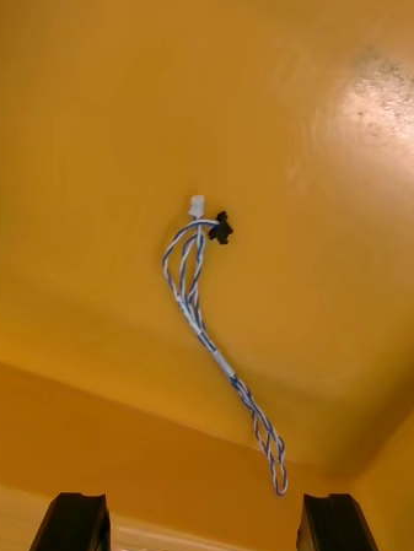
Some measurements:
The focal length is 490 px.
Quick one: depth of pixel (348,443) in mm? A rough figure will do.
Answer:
291
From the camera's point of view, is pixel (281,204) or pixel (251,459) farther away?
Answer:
pixel (251,459)
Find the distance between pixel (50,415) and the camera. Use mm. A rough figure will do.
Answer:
231
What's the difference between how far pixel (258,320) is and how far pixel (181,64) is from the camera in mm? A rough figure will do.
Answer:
56
